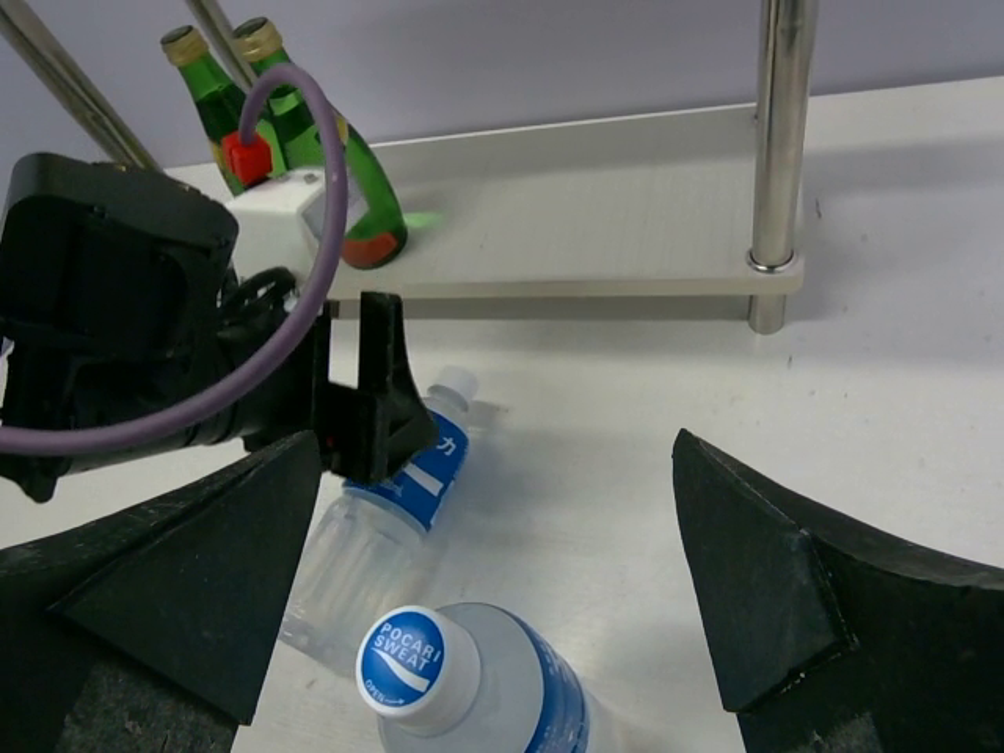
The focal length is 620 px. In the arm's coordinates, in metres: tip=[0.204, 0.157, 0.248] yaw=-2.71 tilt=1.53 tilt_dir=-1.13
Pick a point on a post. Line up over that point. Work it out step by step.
Post: at (786, 22)
Spot straight below the gripper: (631, 669)
Offset right in the picture ≈ 0.124 m
Offset up in the picture ≈ 0.224 m
Picture right, in the arm's axes = (cos(yaw), sin(yaw)) = (cos(-2.71), sin(-2.71)) = (-0.908, -0.418)
Picture up, in the arm's axes = (-sin(yaw), cos(yaw)) = (0.418, -0.908)
Move = offset right · picture right + offset up · picture up = 0.124 · (-0.908, -0.418) + 0.224 · (0.418, -0.908) = (-0.019, -0.255) m
Target = tip + move = (0.204, 0.157) + (-0.019, -0.255) = (0.185, -0.098) m
Length of the move = √((-0.019)² + (-0.255)²) = 0.256 m
Lined up before moving (within 0.02 m)? 0.256 ≥ 0.02, so no
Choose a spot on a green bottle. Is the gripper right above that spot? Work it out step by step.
Green bottle: at (217, 98)
Spot straight below the gripper: (631, 669)
Offset right in the picture ≈ -0.233 m
Offset up in the picture ≈ 0.347 m
Picture right, in the arm's axes = (cos(yaw), sin(yaw)) = (cos(-2.71), sin(-2.71)) = (-0.908, -0.418)
Picture up, in the arm's axes = (-sin(yaw), cos(yaw)) = (0.418, -0.908)
Move = offset right · picture right + offset up · picture up = -0.233 · (-0.908, -0.418) + 0.347 · (0.418, -0.908) = (0.357, -0.218) m
Target = tip + move = (0.204, 0.157) + (0.357, -0.218) = (0.561, -0.061) m
Length of the move = √(0.357² + (-0.218)²) = 0.418 m
Lined up (within 0.02 m)? 0.418 ≥ 0.02, so no
